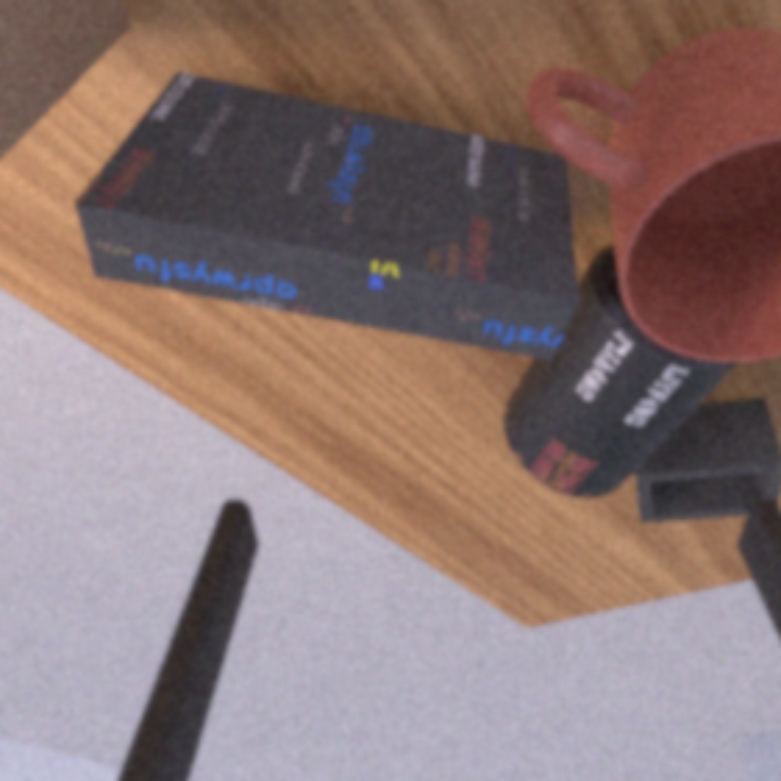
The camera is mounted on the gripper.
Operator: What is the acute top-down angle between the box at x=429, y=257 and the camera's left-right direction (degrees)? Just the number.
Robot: 7
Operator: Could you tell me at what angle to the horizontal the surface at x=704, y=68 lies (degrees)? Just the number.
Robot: 86
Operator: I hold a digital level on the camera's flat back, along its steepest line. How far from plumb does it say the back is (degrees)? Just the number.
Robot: 40
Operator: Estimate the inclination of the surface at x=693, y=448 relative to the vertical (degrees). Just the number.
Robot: 0
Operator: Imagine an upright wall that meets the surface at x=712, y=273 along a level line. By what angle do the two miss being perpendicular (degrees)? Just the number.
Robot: 87
